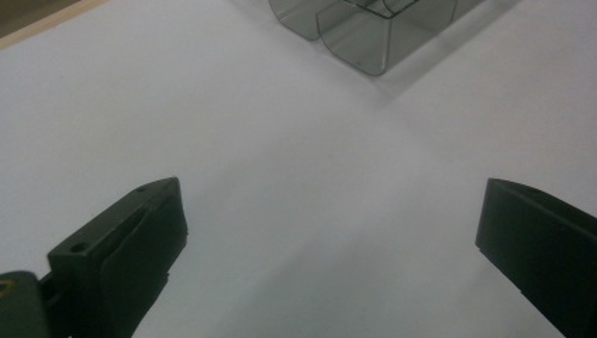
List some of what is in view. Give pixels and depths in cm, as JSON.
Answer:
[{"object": "box", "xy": [366, 42], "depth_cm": 18.8}]

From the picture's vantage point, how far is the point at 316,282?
0.136 meters

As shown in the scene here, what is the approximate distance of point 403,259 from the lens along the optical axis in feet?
0.442

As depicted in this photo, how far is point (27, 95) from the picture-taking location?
24.7cm

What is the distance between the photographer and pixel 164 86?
0.743 ft

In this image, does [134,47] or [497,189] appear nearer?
[497,189]

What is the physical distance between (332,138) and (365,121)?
0.86 inches

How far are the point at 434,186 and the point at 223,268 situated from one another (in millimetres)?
110

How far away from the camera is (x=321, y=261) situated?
0.460ft

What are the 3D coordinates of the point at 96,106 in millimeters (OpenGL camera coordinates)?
(-151, 47, -227)

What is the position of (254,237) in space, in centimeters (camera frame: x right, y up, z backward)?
(-2.2, -3.4, -15.2)

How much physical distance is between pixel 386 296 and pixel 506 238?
0.198ft

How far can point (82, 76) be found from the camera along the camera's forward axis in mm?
250

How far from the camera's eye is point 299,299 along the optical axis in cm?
13.3

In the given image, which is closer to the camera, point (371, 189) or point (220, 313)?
point (220, 313)

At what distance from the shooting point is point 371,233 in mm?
143

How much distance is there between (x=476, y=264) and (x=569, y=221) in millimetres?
71

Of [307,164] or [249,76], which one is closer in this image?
[307,164]
